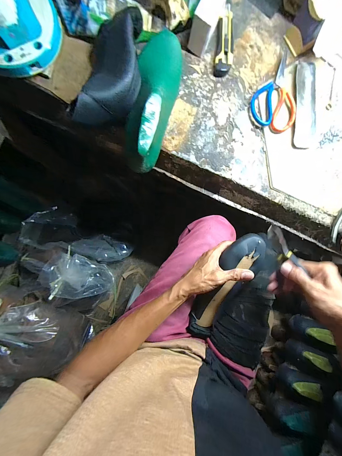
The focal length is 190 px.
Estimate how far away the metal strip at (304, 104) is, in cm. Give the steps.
Edge pixels: (307, 62), (303, 149)
True size across the view ~ 20.5 cm
Size in pixels = sqrt((307 - 303)**2 + (149 - 62)**2) = 87 px
Depth = focal length * true size / size in pixels = 190 * 20.5 / 87 = 44.8 cm
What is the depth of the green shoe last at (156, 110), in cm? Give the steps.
Edge pixels: (166, 30), (140, 172)
True size across the view ~ 27.6 cm
Size in pixels = sqrt((166 - 140)**2 + (172 - 30)**2) = 144 px
Depth = focal length * true size / size in pixels = 190 * 27.6 / 144 = 36.4 cm
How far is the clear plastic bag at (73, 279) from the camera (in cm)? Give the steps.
Edge pixels: (21, 259), (114, 283)
True size across the view ~ 30.5 cm
Size in pixels = sqrt((114 - 21)**2 + (283 - 259)**2) = 96 px
Depth = focal length * true size / size in pixels = 190 * 30.5 / 96 = 60.4 cm
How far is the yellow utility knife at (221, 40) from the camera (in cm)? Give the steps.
Edge pixels: (229, 3), (221, 77)
True size across the view ~ 16.4 cm
Size in pixels = sqrt((229 - 221)**2 + (77 - 3)**2) = 74 px
Depth = focal length * true size / size in pixels = 190 * 16.4 / 74 = 42.1 cm
